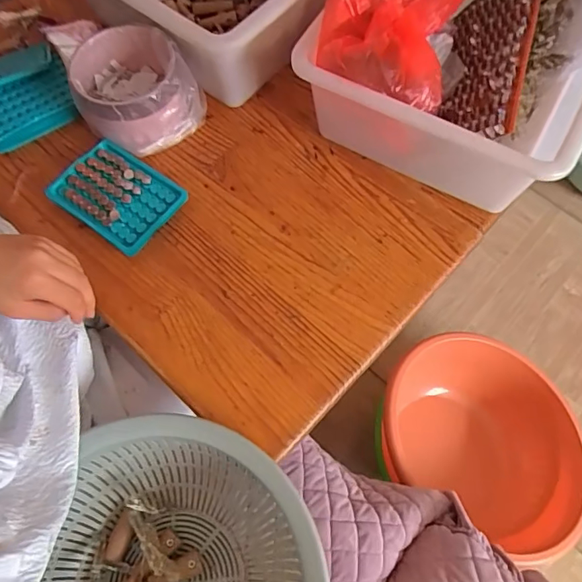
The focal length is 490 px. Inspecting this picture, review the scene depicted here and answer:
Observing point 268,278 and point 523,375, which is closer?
point 268,278

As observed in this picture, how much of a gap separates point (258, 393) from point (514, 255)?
86.8cm

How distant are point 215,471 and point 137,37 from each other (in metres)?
0.473

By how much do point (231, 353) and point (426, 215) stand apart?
26.2 cm

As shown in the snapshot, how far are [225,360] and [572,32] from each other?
1.684 feet

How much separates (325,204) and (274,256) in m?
0.085

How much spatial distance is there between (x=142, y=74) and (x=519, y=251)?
2.957ft

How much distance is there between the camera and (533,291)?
1.113 m

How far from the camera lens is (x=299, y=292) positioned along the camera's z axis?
0.517m

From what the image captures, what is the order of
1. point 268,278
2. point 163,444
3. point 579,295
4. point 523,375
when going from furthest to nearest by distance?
point 579,295 > point 523,375 > point 268,278 > point 163,444

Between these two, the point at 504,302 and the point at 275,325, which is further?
the point at 504,302

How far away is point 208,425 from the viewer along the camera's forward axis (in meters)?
0.437

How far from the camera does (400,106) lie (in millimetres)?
466

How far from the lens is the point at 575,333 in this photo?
3.519 ft

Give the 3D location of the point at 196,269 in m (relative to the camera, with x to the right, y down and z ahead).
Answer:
(-0.101, -0.023, 0.527)

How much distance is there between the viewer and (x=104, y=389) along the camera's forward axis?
1.712ft

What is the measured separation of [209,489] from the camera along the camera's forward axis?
1.646 ft

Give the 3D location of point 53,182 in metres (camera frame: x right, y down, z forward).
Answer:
(-0.265, -0.121, 0.552)

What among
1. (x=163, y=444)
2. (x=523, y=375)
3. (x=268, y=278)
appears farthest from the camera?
(x=523, y=375)

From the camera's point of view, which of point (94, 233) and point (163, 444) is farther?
point (94, 233)

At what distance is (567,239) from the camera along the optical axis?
3.773 ft

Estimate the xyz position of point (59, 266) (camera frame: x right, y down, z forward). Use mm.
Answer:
(-203, -22, 433)

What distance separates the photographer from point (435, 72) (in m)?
0.493
